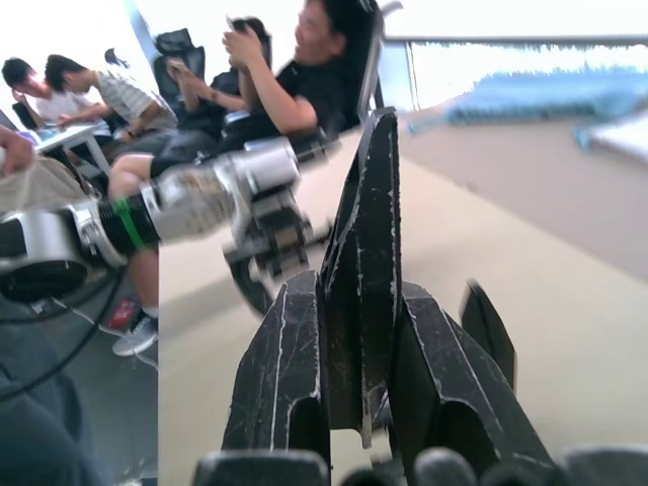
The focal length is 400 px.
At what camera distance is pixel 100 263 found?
1.149 ft

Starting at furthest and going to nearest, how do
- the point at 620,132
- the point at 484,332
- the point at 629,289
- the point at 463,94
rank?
the point at 463,94 > the point at 620,132 > the point at 629,289 > the point at 484,332

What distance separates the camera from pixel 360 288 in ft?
0.226

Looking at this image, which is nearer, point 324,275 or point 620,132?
point 324,275

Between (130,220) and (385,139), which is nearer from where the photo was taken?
(385,139)

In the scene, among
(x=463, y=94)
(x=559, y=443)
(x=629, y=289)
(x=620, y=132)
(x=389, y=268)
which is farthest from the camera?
(x=463, y=94)

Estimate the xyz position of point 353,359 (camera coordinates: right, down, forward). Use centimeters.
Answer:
(0.5, 2.2, 7.4)

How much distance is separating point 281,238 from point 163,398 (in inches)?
6.67

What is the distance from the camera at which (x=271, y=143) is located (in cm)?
35.2

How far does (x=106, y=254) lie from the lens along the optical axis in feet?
1.145

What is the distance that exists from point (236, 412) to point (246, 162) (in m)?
0.298

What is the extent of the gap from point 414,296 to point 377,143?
1.16 inches

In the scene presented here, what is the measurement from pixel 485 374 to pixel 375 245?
0.026 m

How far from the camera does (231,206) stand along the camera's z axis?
35.0cm

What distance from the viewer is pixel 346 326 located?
0.240 ft

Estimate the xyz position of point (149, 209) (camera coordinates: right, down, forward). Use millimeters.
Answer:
(-158, -32, 356)

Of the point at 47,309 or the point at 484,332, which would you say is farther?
the point at 47,309

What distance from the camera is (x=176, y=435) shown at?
30.2cm

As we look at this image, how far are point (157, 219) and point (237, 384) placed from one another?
0.329 meters

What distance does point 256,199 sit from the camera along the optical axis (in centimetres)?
33.2

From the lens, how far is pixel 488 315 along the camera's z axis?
0.160 metres

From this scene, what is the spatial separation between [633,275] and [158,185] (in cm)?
41.5

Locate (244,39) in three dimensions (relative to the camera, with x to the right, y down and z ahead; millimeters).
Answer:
(-230, -579, 1119)
